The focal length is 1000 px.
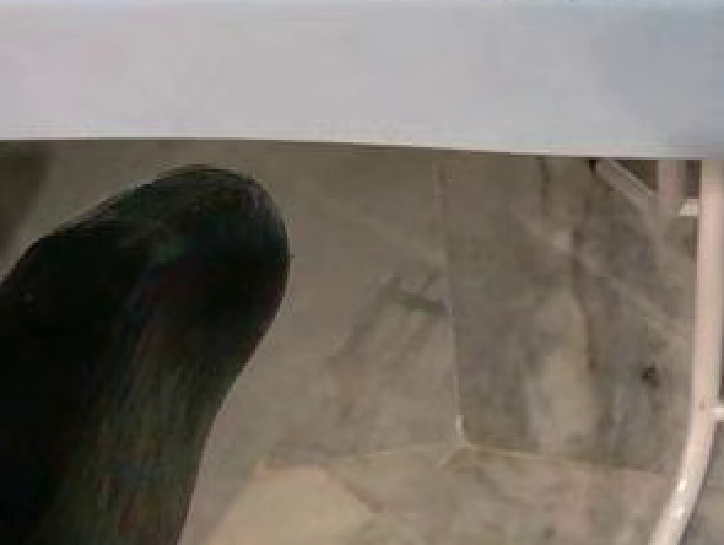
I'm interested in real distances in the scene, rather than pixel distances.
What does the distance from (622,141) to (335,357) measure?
2.856ft

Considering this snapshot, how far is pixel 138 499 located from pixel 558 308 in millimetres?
973

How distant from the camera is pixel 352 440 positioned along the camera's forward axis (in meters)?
0.99

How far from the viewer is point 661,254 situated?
1038mm

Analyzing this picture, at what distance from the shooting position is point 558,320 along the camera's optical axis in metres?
1.02

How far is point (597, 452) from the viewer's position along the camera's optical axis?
0.93 m

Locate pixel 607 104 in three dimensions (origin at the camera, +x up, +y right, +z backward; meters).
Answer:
(0.033, 0.049, -0.192)

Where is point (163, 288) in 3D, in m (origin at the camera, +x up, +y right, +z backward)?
(-0.001, -0.015, -0.078)

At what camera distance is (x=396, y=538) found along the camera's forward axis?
0.93m

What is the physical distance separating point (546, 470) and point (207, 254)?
881mm

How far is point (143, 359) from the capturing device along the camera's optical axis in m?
0.07

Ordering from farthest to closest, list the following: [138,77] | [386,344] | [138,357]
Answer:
1. [386,344]
2. [138,77]
3. [138,357]

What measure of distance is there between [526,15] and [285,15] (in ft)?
0.16

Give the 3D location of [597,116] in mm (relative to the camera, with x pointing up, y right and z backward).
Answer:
(31, 47, -194)

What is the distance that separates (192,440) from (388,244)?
1049mm

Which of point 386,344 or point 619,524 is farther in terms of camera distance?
point 386,344

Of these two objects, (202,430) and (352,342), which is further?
(352,342)

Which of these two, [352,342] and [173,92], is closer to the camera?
[173,92]

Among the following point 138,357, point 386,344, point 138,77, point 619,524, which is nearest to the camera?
point 138,357

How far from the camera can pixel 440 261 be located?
1.10 m

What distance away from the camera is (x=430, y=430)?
0.98 meters

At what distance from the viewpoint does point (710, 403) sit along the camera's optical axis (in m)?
0.77

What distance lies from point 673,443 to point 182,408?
889mm
